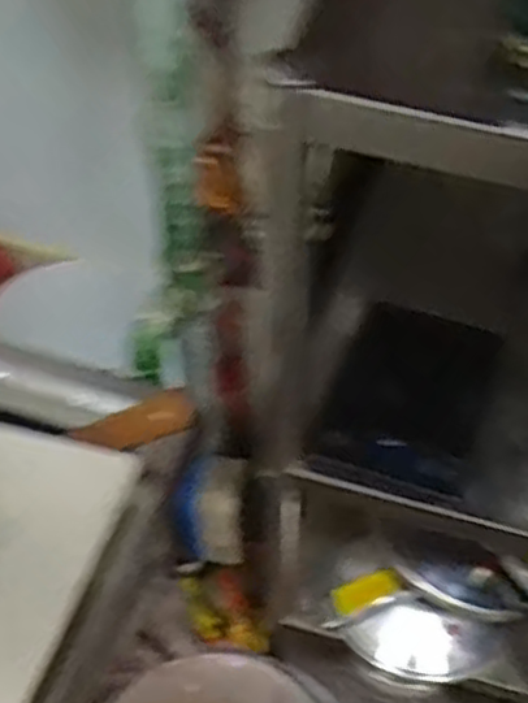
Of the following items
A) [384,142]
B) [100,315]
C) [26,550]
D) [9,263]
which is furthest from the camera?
[9,263]

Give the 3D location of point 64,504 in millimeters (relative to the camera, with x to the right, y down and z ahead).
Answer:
(-174, 134, 771)

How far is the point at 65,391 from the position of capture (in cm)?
92.3

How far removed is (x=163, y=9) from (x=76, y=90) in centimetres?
50.1

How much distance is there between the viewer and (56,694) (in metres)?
0.734

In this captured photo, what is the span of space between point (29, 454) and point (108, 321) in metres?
0.531

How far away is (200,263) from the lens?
987 mm

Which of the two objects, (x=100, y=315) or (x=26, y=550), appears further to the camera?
(x=100, y=315)

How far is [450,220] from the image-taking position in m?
1.089

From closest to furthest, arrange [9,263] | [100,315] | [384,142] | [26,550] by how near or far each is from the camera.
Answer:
1. [384,142]
2. [26,550]
3. [100,315]
4. [9,263]

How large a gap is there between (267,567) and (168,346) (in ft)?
1.063

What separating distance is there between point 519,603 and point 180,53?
2.560 feet

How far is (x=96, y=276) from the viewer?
49.79 inches

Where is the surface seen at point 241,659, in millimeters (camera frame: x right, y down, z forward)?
(-30, 414, 1161)

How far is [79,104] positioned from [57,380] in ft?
1.538

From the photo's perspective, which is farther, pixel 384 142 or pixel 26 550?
pixel 26 550

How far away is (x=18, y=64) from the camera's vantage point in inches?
47.26

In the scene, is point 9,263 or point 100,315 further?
point 9,263

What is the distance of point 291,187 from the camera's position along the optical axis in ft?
3.975

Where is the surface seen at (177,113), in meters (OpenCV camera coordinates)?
(-0.078, -0.215, 0.817)

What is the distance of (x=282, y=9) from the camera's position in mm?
931

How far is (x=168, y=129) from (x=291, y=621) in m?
0.678

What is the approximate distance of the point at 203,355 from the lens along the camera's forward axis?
42.68 inches
